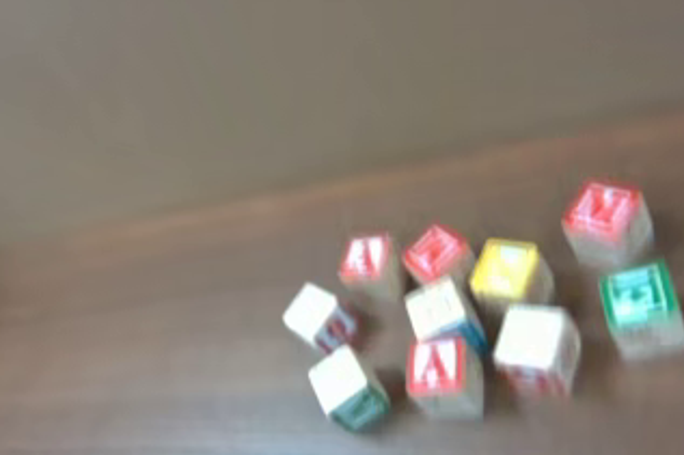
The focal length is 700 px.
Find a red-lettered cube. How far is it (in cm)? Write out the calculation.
Pixel: (443, 369)
Edges: (444, 337), (444, 417)
Apparent size = 417 - 337 = 80 px
Real size ~ 4.3 cm
Depth = focal length * real size / apparent size = 700 * 4.3 / 80 = 37.6 cm
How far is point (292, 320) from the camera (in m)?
0.444
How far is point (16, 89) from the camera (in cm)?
55.9
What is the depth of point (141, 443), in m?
0.493
